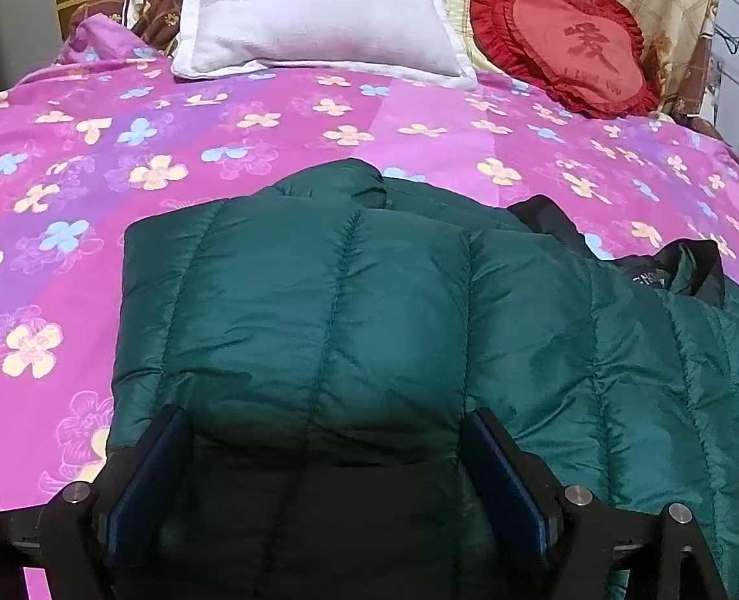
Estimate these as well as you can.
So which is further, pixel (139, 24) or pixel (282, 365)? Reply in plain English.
Pixel (139, 24) is further.
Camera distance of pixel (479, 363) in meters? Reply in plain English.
Approximately 0.12 m.
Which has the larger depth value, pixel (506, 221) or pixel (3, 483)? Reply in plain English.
Pixel (506, 221) is further.
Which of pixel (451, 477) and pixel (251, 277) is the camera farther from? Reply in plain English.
Farther: pixel (251, 277)
